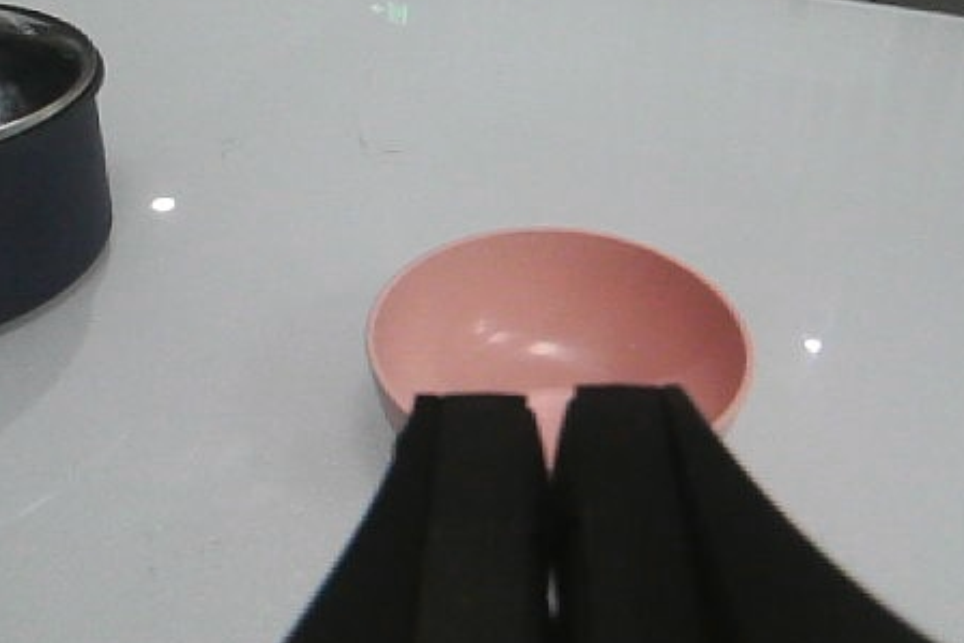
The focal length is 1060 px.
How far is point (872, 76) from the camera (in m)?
0.738
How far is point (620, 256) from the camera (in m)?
0.423
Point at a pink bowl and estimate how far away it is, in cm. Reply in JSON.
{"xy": [539, 312], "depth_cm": 41.8}
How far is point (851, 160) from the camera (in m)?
0.626
